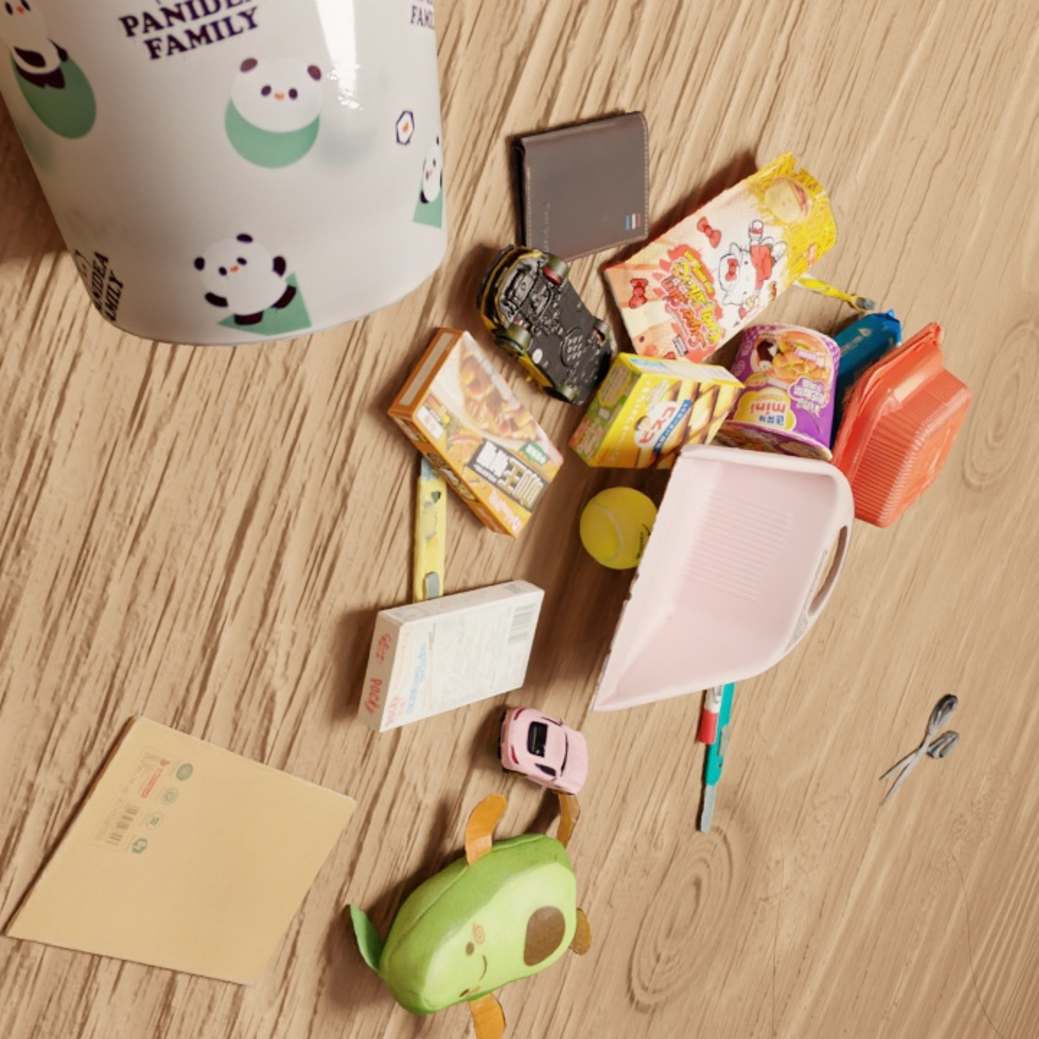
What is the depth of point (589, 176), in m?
0.939
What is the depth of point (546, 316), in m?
0.924
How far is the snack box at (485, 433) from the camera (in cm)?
93.1
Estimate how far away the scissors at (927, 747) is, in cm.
169.3
